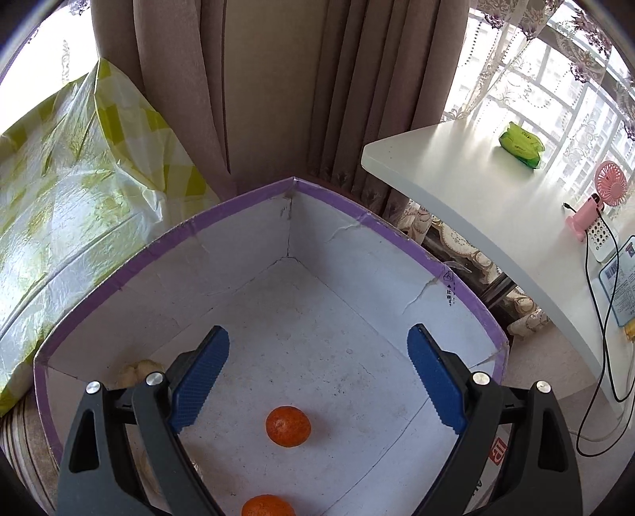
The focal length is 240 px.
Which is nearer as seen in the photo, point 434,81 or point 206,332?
point 206,332

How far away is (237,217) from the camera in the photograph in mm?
202

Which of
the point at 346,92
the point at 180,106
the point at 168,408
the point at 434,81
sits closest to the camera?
the point at 168,408

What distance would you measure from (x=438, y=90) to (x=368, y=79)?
0.567 feet

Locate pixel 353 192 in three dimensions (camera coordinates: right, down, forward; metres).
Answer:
(0.103, -0.219, 0.728)

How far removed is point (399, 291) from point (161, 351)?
25.4cm

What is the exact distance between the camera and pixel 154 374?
0.217 feet

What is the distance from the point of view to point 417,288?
0.204 meters

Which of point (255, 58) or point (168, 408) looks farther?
point (255, 58)

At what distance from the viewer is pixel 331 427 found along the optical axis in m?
0.195

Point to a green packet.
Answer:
[521,145]

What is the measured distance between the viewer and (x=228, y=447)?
0.552ft

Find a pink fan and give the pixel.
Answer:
(599, 199)

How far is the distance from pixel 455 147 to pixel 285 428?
0.457 meters

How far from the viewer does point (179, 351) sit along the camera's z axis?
21.6 cm

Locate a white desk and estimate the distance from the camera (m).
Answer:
(476,199), 0.236 m

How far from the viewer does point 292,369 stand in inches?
8.90

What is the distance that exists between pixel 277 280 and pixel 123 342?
0.187 metres

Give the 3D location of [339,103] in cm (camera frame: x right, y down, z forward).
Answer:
(5.5, -44.3, 57.3)

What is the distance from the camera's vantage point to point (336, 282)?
274 millimetres
